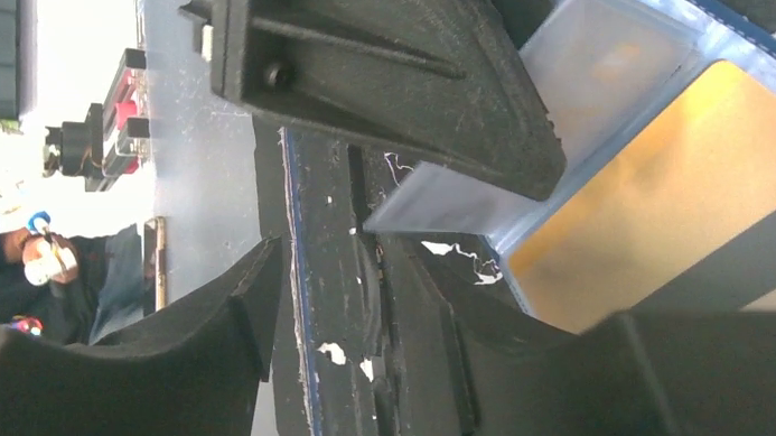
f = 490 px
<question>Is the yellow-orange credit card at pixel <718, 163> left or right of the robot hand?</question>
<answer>right</answer>
